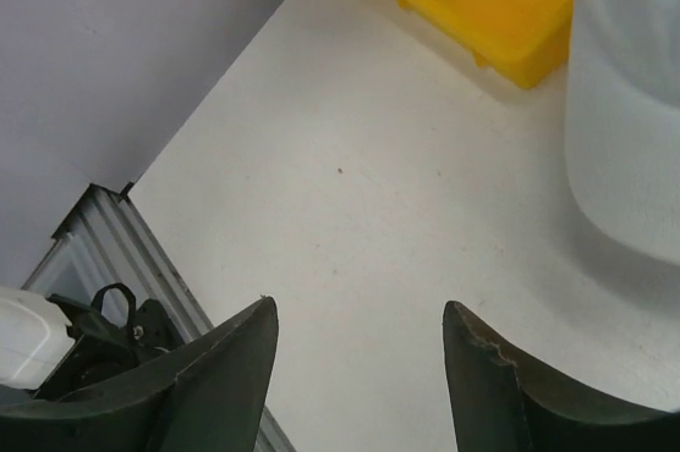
Would you need to add to the white hat located at (667, 117)'s x-coordinate to reach the centre's x? No
Which way should the yellow tray located at (506, 7) slide to reach the farther side edge of the photo, left or right? Left
For a grab at the centre of this view, which way should the robot correct to get the white hat located at (667, 117), right or left? Right
